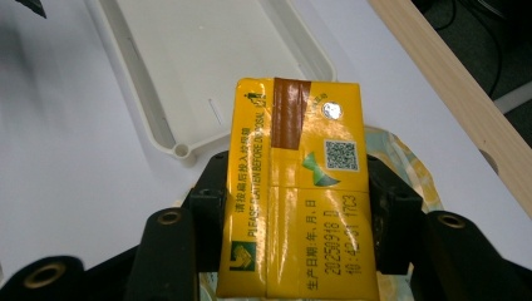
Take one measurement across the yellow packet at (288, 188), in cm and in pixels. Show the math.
Physical span ≈ 4.1 cm
Opposite edges: (227, 188), (368, 190)
Span in the image = √((368 - 227)² + (190 - 188)²) = 141 px
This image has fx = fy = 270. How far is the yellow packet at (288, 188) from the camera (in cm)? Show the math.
Depth = focal length × physical span / span in the image = 270 × 4.1 / 141 = 7.9 cm
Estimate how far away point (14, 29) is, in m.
0.326
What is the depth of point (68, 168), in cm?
28.0
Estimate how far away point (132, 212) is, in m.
0.270
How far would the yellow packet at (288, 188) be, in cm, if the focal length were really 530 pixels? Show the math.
Depth = focal length × physical span / span in the image = 530 × 4.1 / 141 = 15.4 cm
